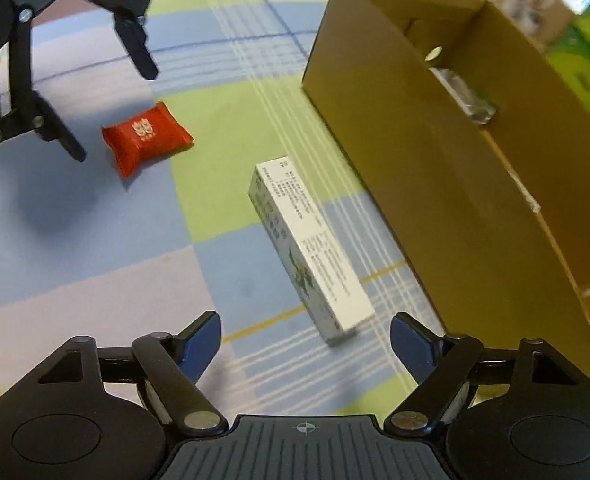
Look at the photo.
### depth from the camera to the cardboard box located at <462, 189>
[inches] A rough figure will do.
8

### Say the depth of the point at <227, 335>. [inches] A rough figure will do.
8

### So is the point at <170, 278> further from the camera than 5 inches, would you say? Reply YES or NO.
YES

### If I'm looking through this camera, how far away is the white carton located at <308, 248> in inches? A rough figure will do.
8

